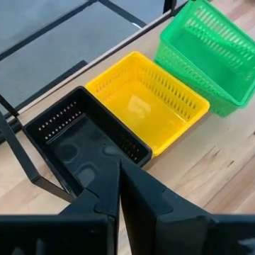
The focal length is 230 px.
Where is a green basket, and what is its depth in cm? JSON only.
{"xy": [214, 42], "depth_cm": 42.1}
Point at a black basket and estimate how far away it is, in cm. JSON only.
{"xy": [80, 138], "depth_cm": 40.9}
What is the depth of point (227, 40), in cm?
40.4
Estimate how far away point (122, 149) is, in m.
0.387
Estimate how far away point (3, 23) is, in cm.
209.7
